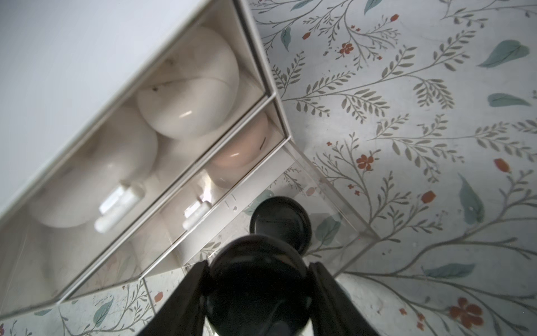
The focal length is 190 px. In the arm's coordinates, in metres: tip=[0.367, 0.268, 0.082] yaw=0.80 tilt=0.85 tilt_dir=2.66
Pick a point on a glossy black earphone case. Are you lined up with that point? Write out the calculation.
Glossy black earphone case: at (255, 296)
Where the gripper would land, going straight down: (261, 271)
Gap right in the picture ≈ 0.003 m
Gap up in the picture ≈ -0.006 m
Picture right, in the arm's axes = (cos(yaw), sin(yaw)) = (cos(0.80), sin(0.80)) = (0.697, 0.717)
Picture up, in the arm's axes = (-sin(yaw), cos(yaw)) = (-0.717, 0.697)
Move = gap right × picture right + gap up × picture up = 0.003 × (0.697, 0.717) + (-0.006) × (-0.717, 0.697) = (0.006, -0.002) m
Goal = tip + move = (0.367, 0.268) + (0.006, -0.002) = (0.373, 0.266) m
Length of the move = √(0.006² + (-0.002)²) = 0.006 m
Lined up (within 0.02 m)? 0.006 < 0.02, so yes
